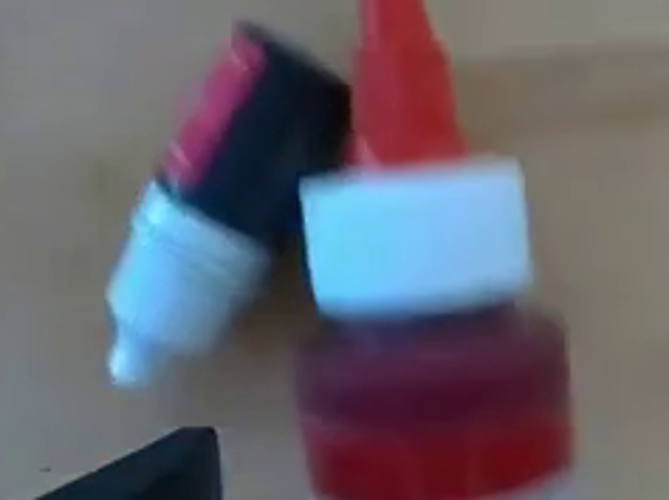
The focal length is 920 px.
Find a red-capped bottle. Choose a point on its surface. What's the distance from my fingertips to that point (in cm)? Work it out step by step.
Where the fingertips would meet: pixel (550, 470), depth ~ 11.0 cm
Red-capped bottle: pixel (436, 371), depth ~ 10.4 cm
Ahead = object depth - fingertip depth = 10.4 - 11.0 = -0.6 cm
Right of the fingertips ~ -1.3 cm
Down from the fingertips ~ -1.2 cm
Total distance = sqrt(ahead**2 + right**2 + down**2) = sqrt((-0.6)**2 + (-1.3)**2 + (-1.2)**2) = 1.9 cm
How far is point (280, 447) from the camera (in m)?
0.136
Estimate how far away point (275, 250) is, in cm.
12.0
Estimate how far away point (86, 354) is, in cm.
13.0
